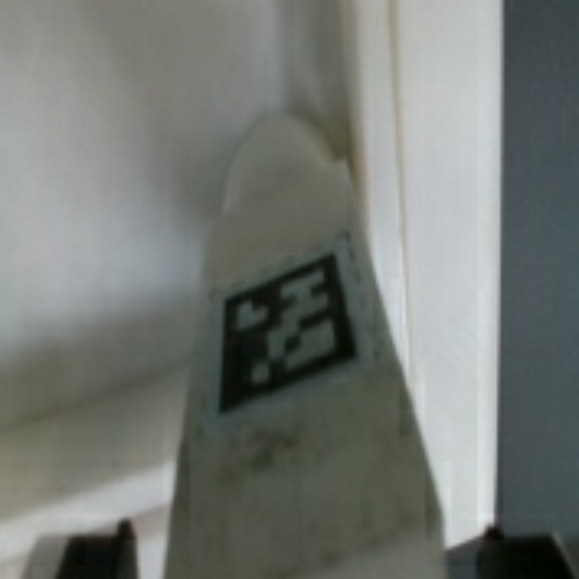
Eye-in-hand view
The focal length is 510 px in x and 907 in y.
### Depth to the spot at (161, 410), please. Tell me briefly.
Roughly 14.2 centimeters.

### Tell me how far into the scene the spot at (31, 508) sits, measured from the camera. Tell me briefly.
About 13.2 centimeters.

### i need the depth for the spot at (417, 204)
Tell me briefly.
Looks like 11.3 centimeters.

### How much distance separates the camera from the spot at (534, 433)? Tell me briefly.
Somewhere near 16.6 centimeters.

